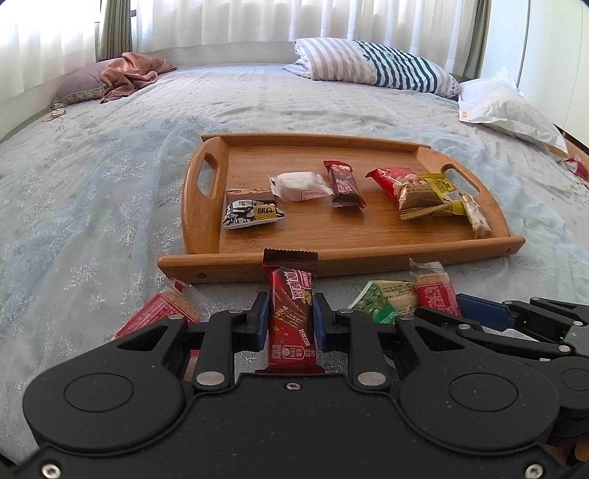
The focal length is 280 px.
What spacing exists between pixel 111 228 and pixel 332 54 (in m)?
1.172

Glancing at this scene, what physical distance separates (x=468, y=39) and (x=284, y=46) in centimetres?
129.6

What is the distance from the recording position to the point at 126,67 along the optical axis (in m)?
0.929

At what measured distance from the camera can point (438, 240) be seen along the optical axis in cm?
25.8

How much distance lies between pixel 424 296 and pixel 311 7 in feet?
5.571

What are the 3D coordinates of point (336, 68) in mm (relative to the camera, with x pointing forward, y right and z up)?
(1026, 186, 702)

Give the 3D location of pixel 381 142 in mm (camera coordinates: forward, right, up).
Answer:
(414, 144, 145)

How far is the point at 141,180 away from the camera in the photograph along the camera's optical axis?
11.69 inches

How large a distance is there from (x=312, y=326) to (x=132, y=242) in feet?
0.603

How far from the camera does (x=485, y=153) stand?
51.5cm

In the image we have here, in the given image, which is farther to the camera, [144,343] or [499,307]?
[499,307]

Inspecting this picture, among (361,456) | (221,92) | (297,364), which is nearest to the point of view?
(361,456)

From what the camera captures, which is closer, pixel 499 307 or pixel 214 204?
pixel 499 307

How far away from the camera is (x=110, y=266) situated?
0.198 metres

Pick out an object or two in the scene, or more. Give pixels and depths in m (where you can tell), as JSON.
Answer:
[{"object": "striped pillow", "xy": [376, 66], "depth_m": 1.076}, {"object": "white bag", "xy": [504, 107], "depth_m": 0.737}, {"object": "pink cloth", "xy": [133, 72]}, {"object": "red wafer bar", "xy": [291, 299], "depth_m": 0.150}, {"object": "wooden tray", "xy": [353, 258], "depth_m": 0.205}]

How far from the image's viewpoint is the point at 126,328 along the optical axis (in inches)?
5.94

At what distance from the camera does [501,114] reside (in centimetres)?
74.8

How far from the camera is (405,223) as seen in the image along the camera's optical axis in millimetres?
276
